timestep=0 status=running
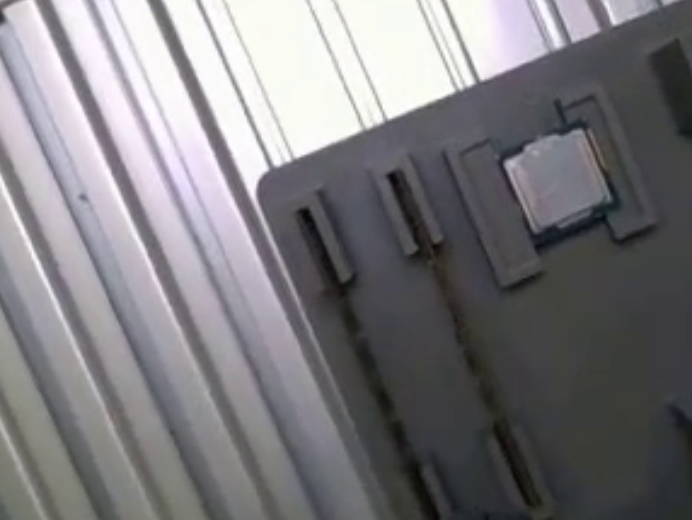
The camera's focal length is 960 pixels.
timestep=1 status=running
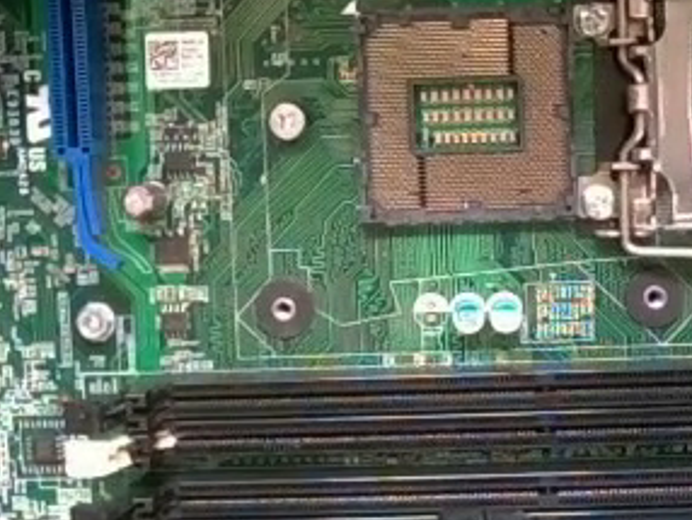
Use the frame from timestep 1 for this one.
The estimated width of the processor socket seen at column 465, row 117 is 0.041 m.
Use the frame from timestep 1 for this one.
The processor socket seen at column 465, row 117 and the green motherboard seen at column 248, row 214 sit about 0.048 m from each other.
